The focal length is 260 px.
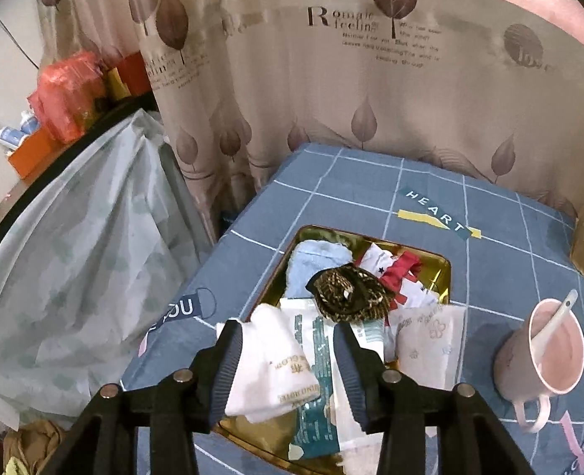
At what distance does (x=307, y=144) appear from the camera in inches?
20.67

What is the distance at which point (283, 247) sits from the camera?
33.9 centimetres

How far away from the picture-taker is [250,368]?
0.162 meters

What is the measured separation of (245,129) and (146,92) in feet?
1.112

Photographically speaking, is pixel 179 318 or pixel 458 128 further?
pixel 458 128

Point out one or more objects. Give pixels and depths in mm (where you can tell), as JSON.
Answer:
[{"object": "tray", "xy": [444, 262], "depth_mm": 237}, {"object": "pink cup", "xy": [542, 354]}]

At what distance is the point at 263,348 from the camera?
0.172 meters

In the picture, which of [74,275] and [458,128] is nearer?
[458,128]

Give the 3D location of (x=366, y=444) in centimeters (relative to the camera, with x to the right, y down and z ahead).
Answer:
(5.6, 14.9, 13.5)

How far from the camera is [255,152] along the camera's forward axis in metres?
0.537

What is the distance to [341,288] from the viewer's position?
0.202 meters

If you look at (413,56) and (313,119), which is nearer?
(413,56)

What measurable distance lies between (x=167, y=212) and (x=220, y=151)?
0.707ft

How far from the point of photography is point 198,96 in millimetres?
470

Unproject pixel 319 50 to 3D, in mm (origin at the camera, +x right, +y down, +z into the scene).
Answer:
(50, -334, 366)

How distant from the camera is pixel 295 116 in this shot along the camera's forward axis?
504mm

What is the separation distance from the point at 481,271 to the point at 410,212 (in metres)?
0.138

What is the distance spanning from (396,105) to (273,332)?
42.1cm
